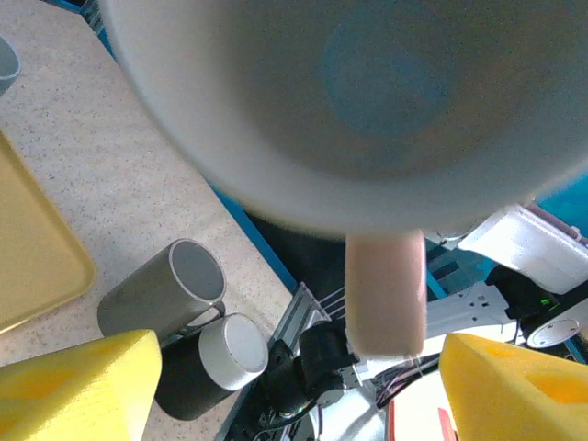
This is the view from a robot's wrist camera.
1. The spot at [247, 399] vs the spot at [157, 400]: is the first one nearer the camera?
No.
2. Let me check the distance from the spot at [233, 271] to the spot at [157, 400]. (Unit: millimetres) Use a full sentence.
Taking depth into account, the spot at [233, 271] and the spot at [157, 400] are 271 millimetres apart.
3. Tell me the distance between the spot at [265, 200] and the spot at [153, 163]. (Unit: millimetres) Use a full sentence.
Measured in 3D, the distance from the spot at [265, 200] to the spot at [153, 163] is 609 millimetres.
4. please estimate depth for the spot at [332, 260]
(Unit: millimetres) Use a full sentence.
The distance between the lens and the spot at [332, 260] is 770 millimetres.
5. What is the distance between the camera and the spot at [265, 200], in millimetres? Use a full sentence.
The estimated depth of the spot at [265, 200] from the camera is 53 millimetres.
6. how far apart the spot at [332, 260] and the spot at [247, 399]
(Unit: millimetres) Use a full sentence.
In the real scene, the spot at [332, 260] and the spot at [247, 399] are separated by 373 millimetres, point to point.
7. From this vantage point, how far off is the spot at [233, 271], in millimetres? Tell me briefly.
The spot at [233, 271] sits 616 millimetres from the camera.
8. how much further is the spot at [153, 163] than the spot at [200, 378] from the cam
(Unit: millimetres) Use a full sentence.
Depth-wise, the spot at [153, 163] exceeds the spot at [200, 378] by 257 millimetres.
